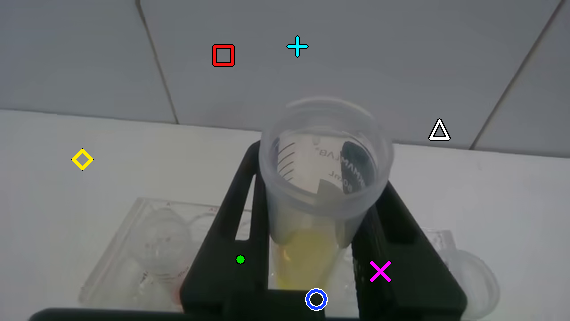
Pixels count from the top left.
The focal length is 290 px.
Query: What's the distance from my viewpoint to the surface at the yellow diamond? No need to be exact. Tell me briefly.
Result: 14 inches or so.
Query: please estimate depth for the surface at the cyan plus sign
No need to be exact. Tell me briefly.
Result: Maybe 12 inches.
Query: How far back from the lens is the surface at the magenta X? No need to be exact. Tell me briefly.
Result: Estimated at 3 inches.
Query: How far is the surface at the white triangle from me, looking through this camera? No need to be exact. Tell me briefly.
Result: About 14 inches.
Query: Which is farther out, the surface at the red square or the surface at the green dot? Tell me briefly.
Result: Probably the surface at the red square.
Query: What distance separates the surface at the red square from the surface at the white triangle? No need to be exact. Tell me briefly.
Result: I get 11 inches.
